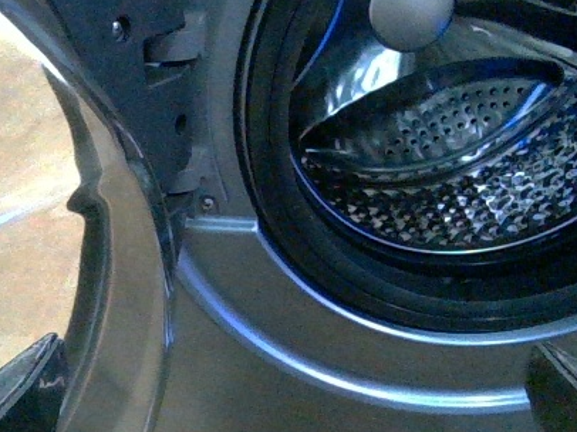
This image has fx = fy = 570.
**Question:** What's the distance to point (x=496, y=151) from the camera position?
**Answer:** 25.1 in.

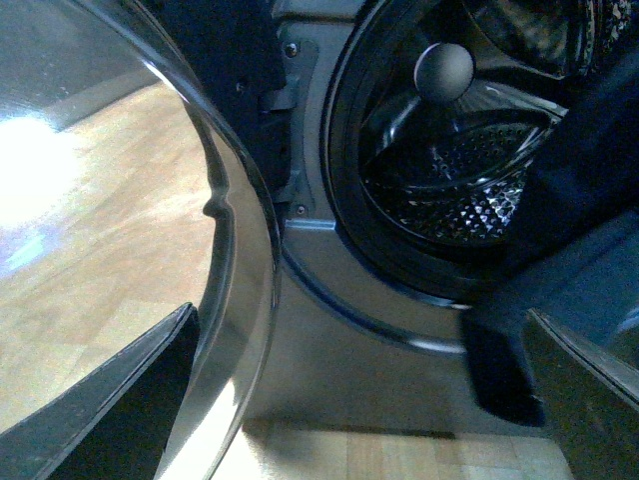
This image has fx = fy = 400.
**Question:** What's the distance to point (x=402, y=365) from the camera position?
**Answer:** 20.8 in.

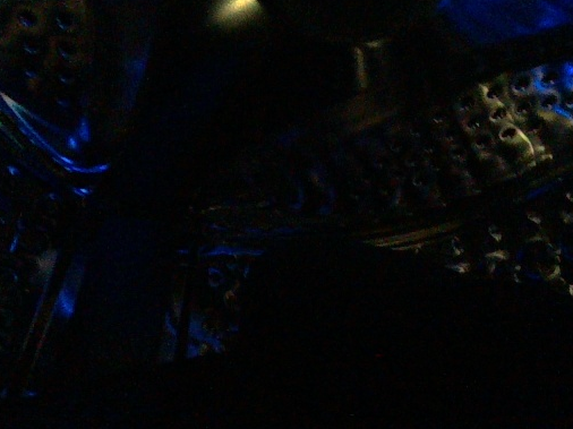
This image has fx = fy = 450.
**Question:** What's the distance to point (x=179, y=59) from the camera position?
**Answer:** 9.1 in.

